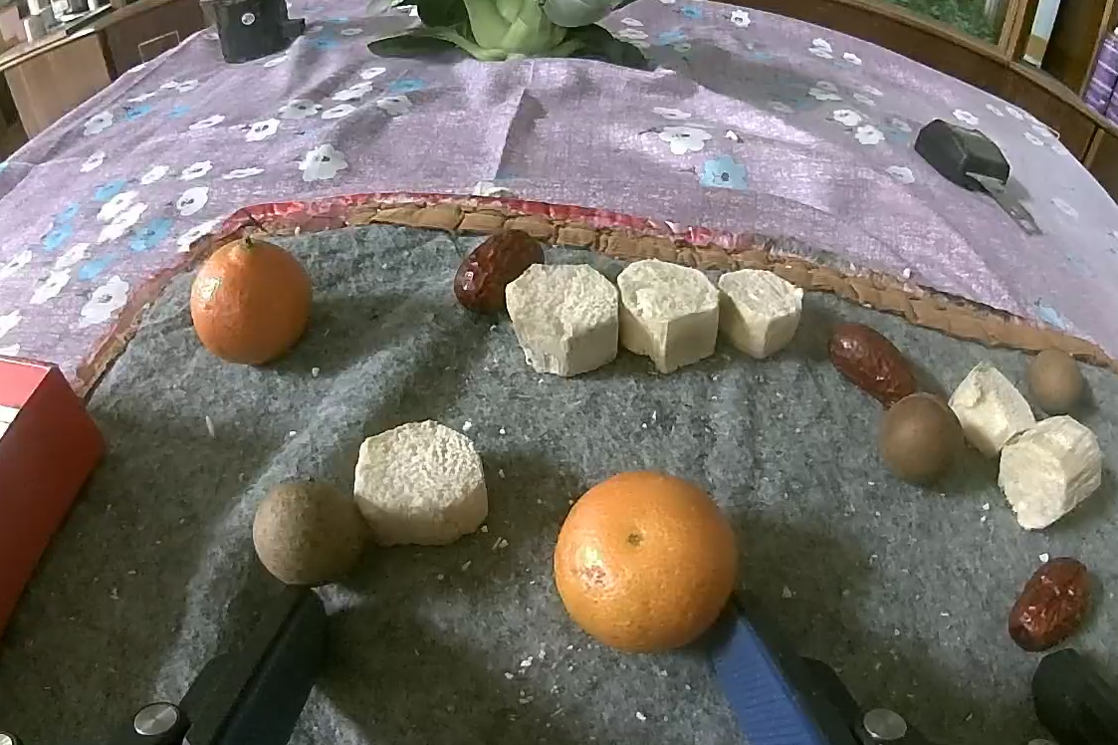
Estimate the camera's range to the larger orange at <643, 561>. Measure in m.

The larger orange at <643, 561> sits 0.100 metres from the camera.

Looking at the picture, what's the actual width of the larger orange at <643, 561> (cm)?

For the larger orange at <643, 561>, the width is 3.3 centimetres.

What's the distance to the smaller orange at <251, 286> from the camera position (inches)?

Seen from the camera, the smaller orange at <251, 286> lies at a depth of 5.6 inches.

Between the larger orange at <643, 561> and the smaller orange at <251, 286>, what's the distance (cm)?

Taking depth into account, the larger orange at <643, 561> and the smaller orange at <251, 286> are 11.5 centimetres apart.

